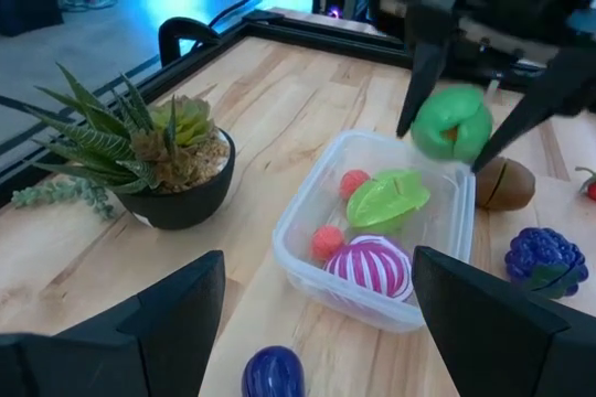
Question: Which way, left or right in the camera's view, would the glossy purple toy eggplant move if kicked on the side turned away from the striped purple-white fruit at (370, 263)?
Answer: Right

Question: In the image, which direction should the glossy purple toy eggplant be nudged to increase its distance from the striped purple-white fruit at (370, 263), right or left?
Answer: Left

